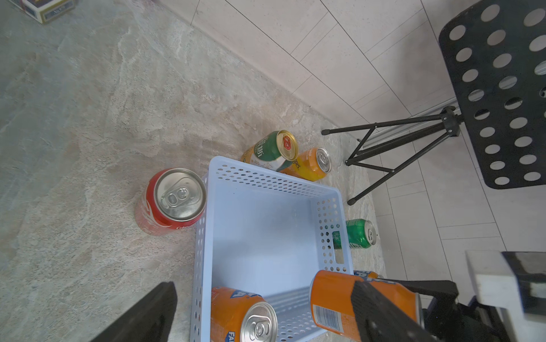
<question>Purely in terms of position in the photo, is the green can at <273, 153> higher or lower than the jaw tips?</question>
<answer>higher</answer>
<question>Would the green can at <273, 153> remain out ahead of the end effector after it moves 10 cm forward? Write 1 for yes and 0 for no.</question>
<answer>1</answer>
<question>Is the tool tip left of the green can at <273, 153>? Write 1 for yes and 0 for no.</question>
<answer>1</answer>
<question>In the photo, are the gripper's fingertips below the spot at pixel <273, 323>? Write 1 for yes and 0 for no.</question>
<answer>0</answer>
